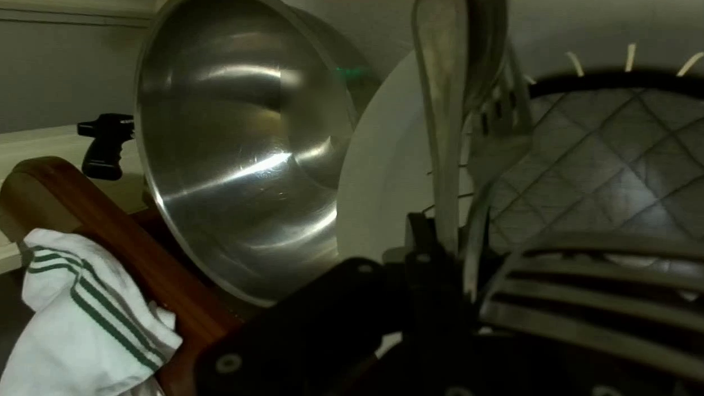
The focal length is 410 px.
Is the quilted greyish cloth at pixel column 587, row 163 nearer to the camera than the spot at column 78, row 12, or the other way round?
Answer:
quilted greyish cloth at pixel column 587, row 163
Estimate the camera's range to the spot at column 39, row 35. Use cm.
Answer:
143.4
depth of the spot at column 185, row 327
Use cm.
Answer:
39.4
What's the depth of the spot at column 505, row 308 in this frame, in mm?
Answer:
97
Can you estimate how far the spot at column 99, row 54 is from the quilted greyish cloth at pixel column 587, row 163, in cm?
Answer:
185.2
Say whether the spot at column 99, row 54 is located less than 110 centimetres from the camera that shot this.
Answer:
no
